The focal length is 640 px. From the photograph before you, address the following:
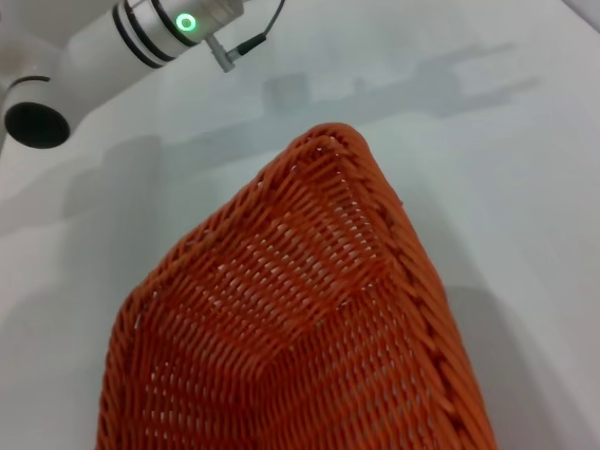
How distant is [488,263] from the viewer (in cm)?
48.1

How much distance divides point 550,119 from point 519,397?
0.274 meters

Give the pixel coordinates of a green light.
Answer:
(186, 22)

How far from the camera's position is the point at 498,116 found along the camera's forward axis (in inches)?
23.22

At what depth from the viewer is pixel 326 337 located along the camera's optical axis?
1.582ft

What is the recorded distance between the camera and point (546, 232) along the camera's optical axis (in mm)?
483

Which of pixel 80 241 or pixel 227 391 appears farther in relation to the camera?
pixel 80 241

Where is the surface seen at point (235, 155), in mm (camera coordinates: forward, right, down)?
(678, -69, -73)

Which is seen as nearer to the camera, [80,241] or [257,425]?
[257,425]

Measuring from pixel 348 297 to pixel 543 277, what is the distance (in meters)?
0.144

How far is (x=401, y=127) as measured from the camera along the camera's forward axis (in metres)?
0.622

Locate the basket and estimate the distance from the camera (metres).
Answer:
(287, 312), 0.493 metres

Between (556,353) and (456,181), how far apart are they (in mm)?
182

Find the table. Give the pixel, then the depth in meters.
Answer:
(541, 174), 0.525 meters

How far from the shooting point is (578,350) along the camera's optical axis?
16.31 inches

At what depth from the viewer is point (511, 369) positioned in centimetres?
41.9

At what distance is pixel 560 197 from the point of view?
504 millimetres

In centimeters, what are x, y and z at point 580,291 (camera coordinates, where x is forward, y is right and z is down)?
(44.2, 19.4, 4.6)

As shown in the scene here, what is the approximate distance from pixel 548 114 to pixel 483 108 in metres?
0.060
